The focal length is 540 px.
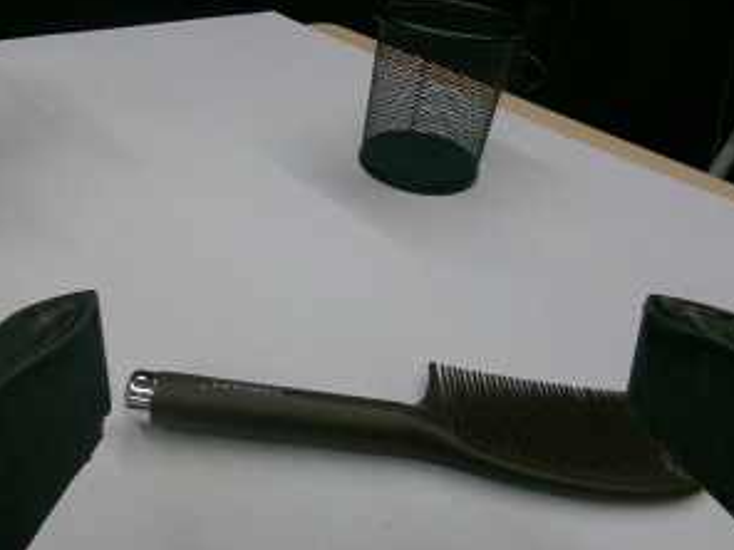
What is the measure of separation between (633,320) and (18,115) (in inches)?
16.37

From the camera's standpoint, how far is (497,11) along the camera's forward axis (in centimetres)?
33.5

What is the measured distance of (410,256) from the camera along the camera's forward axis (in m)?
0.298

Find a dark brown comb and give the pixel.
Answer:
(417, 427)

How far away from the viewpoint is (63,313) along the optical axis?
7.3 centimetres

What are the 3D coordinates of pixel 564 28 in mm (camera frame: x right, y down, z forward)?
(676, -853, 1920)

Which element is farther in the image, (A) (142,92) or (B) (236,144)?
(A) (142,92)

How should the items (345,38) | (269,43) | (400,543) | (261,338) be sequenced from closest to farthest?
(400,543) → (261,338) → (269,43) → (345,38)

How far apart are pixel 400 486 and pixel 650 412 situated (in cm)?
12.1

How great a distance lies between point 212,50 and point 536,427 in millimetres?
469

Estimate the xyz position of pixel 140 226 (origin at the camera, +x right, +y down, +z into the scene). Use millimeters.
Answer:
(-124, -26, 285)

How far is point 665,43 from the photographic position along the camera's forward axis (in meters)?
1.496

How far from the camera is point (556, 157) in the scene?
425 mm

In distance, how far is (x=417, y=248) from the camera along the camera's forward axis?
30.5cm

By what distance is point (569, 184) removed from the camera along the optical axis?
39.3 cm

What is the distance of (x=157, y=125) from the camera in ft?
1.249

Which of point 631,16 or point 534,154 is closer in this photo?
point 534,154

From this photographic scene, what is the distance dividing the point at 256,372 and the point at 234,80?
1.093 ft
